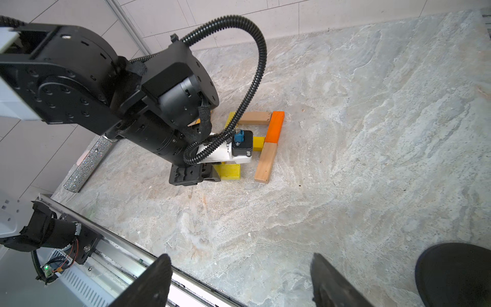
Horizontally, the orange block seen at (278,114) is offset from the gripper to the right.
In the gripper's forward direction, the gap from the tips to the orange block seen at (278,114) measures 36.9 centimeters.
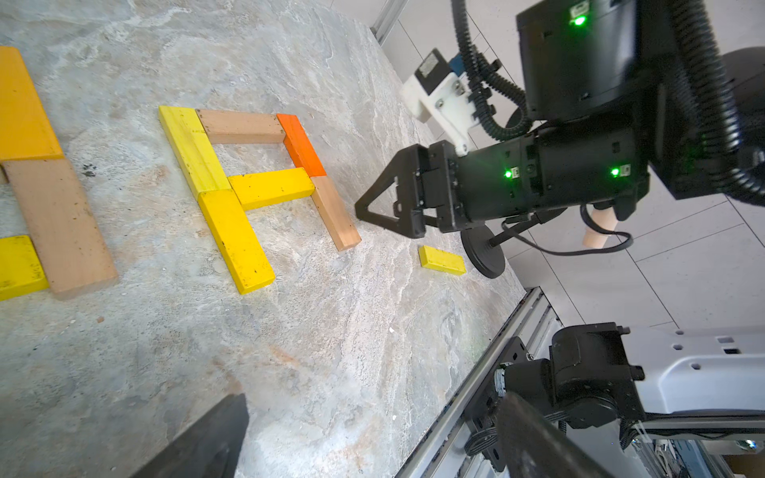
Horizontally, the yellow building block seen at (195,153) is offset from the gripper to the left.
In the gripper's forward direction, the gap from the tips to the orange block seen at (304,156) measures 27.5 centimeters.
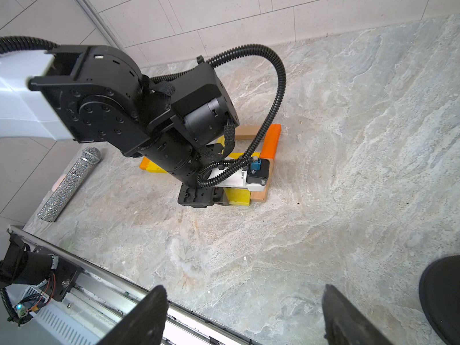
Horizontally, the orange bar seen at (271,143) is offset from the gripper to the right.
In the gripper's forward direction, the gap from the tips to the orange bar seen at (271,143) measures 35.3 centimeters.
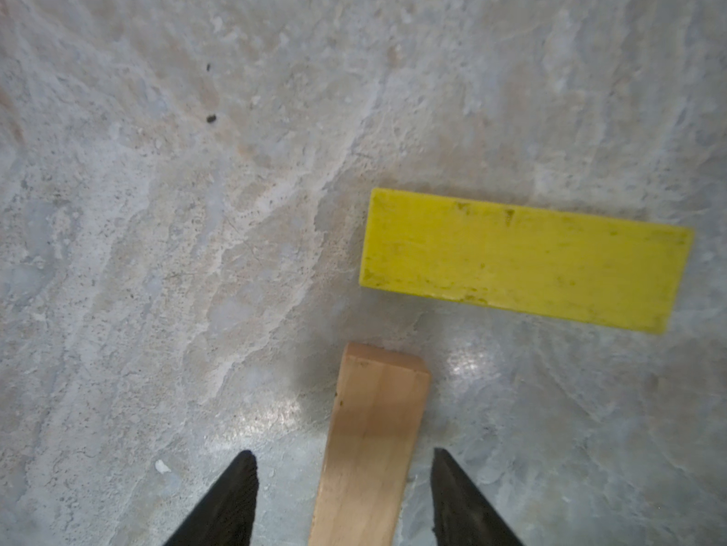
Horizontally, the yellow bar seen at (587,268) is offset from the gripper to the right.
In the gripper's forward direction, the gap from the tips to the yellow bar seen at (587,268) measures 2.2 centimeters.
